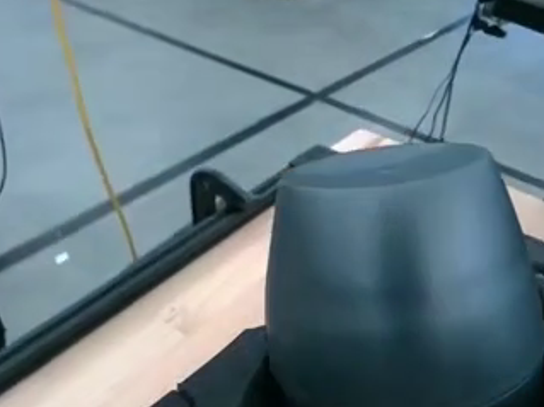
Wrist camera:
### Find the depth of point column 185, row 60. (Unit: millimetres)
3101 millimetres.

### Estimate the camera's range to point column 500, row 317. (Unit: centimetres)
7.6 centimetres.

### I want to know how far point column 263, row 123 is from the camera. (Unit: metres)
2.559 metres.

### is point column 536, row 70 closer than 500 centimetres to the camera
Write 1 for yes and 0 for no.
1

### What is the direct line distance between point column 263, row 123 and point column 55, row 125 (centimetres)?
86.5 centimetres.

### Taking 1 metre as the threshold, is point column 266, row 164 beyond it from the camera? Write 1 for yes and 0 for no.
1

